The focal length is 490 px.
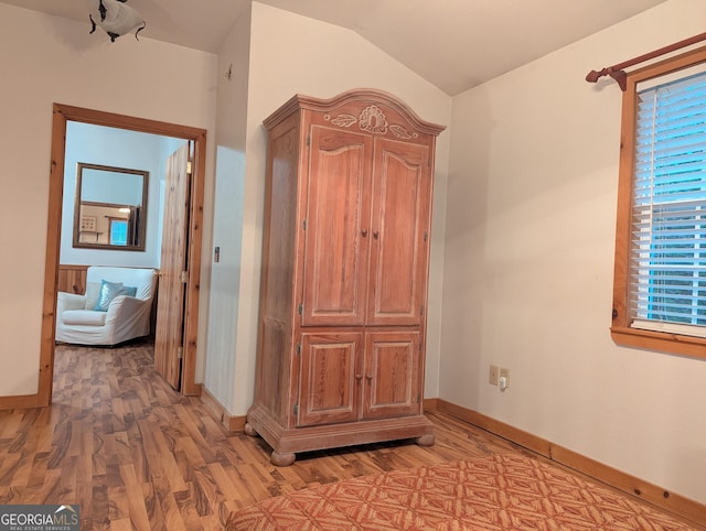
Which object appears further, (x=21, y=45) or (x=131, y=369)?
(x=131, y=369)

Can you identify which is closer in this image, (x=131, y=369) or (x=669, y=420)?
(x=669, y=420)

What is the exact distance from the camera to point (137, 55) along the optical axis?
3.49m

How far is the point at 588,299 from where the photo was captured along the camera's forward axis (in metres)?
2.59

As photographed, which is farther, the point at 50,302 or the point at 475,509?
the point at 50,302

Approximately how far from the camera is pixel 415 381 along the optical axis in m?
2.88

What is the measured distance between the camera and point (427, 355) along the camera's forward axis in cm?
361

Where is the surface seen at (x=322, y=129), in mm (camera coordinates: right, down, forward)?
(-162, -727, 2607)

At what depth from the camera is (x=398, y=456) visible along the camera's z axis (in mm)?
2686

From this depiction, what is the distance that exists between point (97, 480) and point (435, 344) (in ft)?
7.57

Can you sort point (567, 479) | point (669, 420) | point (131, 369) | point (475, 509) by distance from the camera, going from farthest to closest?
1. point (131, 369)
2. point (669, 420)
3. point (567, 479)
4. point (475, 509)

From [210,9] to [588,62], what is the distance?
7.53ft

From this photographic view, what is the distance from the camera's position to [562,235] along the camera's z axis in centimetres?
275

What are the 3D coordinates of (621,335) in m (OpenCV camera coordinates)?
(1.32, 0.34, 2.40)

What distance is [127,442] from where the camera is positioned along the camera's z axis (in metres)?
2.70

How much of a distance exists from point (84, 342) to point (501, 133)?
4.91 m

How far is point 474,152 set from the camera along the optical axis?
11.3ft

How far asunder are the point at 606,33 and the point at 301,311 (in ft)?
7.12

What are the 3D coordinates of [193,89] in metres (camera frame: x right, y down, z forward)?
(-1.20, -1.33, 3.69)

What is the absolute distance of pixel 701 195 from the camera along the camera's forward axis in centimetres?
216

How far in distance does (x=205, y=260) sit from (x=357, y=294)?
1536mm

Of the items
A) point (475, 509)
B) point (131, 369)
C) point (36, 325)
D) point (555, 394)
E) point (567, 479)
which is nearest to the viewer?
point (475, 509)

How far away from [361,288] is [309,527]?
176 cm
